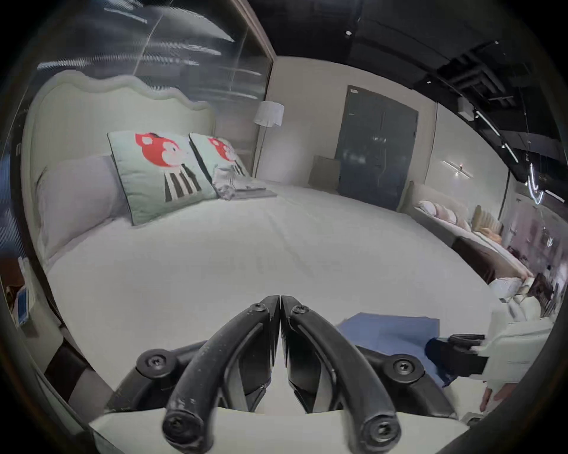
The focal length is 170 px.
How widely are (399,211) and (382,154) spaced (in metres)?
1.150

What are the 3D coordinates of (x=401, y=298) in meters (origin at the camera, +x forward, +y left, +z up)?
(0.312, -0.277, -0.170)

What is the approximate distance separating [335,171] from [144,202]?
2.051 m

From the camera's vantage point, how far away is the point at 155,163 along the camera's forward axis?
0.442 metres

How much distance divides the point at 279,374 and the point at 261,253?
0.278 meters

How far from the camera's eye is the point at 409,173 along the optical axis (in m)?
2.464

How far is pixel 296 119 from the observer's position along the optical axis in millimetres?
2475

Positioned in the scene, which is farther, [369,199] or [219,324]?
[369,199]

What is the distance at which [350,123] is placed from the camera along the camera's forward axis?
236.9 centimetres

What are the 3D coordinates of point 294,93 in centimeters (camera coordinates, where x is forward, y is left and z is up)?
(230.8, -17.5, 229.4)

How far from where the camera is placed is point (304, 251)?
0.442 meters

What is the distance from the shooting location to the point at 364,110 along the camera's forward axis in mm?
2228

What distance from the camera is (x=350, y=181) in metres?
2.743

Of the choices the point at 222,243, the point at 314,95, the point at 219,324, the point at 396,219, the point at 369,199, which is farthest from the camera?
the point at 369,199

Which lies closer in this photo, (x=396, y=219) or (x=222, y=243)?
(x=222, y=243)

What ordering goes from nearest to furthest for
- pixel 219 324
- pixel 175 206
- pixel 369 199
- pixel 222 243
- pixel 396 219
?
pixel 219 324, pixel 222 243, pixel 175 206, pixel 396 219, pixel 369 199

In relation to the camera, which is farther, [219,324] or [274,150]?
[274,150]

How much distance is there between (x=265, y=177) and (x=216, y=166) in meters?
2.175

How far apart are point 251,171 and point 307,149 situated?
102.1 centimetres

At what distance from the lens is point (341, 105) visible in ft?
7.449

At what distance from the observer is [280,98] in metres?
2.369

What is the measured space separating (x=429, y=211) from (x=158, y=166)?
3264 millimetres

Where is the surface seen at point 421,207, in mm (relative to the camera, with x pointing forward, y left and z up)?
(2299, -2407, 348)
